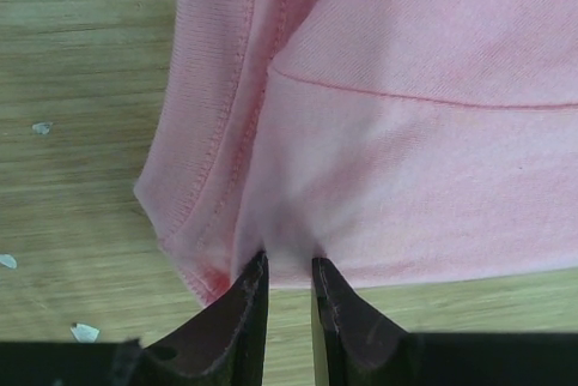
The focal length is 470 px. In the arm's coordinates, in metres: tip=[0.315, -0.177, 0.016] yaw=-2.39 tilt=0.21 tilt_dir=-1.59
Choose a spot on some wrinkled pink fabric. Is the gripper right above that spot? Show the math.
Wrinkled pink fabric: pixel (412, 98)
Where the gripper would land: (290, 257)
Gap right in the picture ≈ 0.031 m
Gap up in the picture ≈ 0.056 m
Picture right, in the arm's axes = (cos(yaw), sin(yaw)) = (cos(-2.39), sin(-2.39)) = (-0.731, -0.683)
Picture up, in the arm's axes = (-sin(yaw), cos(yaw)) = (0.683, -0.731)
Move = gap right × picture right + gap up × picture up = 0.031 × (-0.731, -0.683) + 0.056 × (0.683, -0.731) = (0.016, -0.062) m
New position = tip + move = (0.315, -0.177) + (0.016, -0.062) = (0.331, -0.239) m
Length of the move = √(0.016² + (-0.062)²) = 0.064 m
Lined up (within 0.02 m)? 0.064 ≥ 0.02, so no
